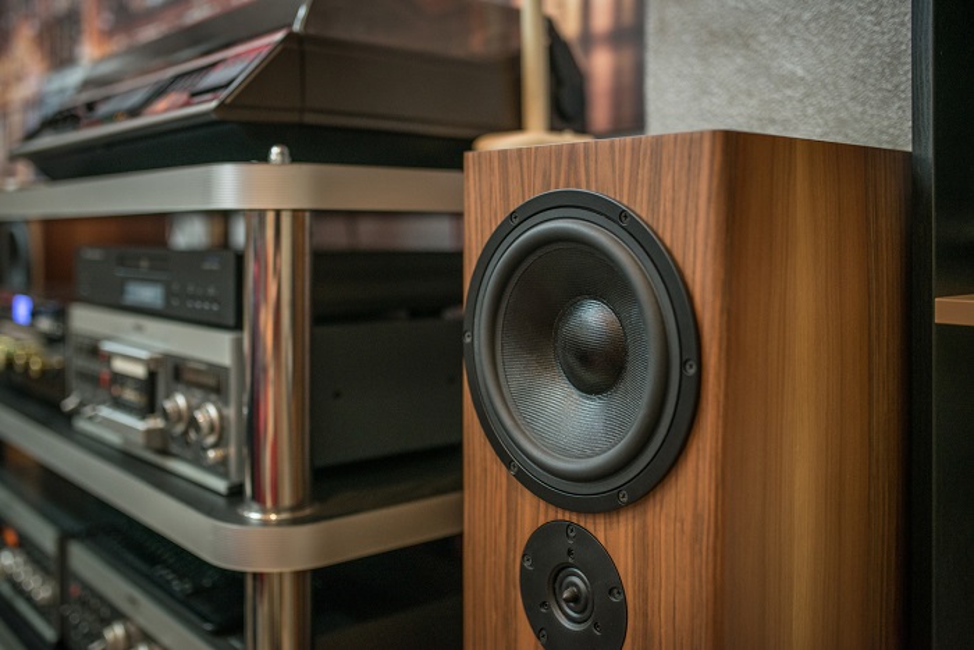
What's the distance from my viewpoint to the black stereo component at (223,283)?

About 1.24 m

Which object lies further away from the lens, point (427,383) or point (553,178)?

Point (427,383)

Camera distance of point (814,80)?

About 1.24 m

